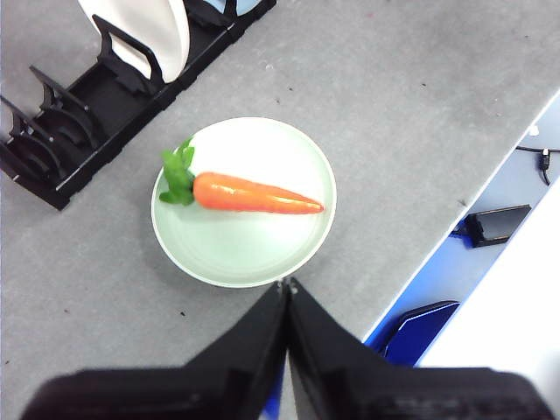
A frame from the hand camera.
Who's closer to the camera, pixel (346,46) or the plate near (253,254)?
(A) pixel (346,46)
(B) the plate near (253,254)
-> B
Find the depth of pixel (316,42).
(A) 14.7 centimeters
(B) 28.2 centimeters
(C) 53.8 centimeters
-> C
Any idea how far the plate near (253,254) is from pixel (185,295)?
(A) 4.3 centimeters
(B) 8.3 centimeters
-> B
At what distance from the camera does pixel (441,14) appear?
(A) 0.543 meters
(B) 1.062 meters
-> A
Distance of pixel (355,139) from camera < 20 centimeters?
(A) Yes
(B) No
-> B
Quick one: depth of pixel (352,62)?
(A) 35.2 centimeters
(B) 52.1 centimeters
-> B
